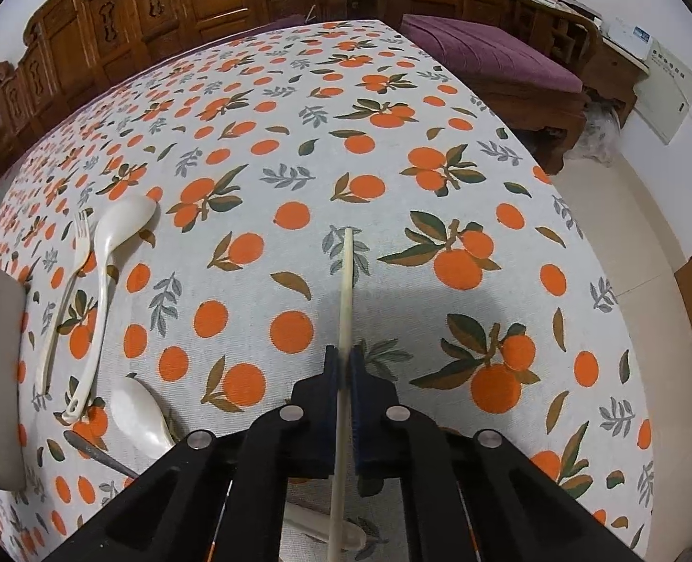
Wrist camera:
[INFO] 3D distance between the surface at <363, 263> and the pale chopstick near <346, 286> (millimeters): 16
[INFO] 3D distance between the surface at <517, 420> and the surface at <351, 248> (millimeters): 125
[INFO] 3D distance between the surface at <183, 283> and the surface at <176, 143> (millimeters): 161
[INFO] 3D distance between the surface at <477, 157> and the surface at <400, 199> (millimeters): 80
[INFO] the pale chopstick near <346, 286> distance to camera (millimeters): 147
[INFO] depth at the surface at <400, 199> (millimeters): 174
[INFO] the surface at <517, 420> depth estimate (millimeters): 113
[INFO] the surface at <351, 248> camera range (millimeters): 158
